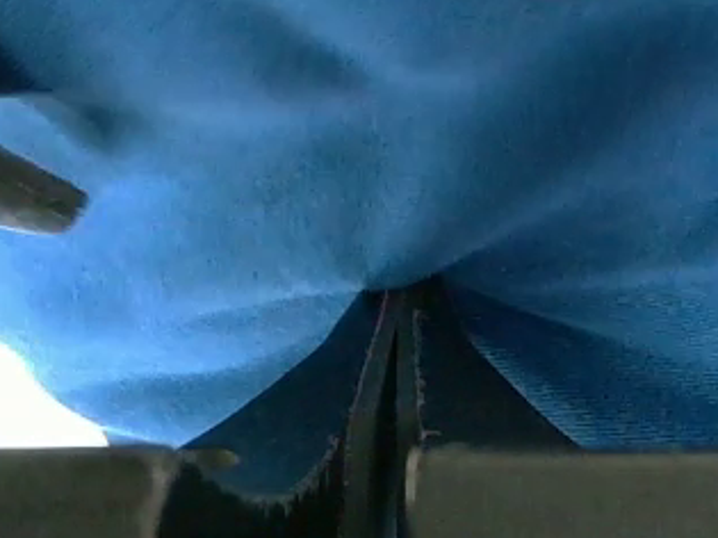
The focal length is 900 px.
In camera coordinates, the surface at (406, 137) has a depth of 113 millimeters.
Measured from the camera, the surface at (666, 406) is 125 millimeters away.
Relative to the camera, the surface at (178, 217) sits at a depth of 141 millimeters.
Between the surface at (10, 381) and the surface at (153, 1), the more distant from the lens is the surface at (10, 381).
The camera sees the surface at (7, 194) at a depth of 114 millimeters.
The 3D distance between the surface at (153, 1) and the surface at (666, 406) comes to 86 millimeters.
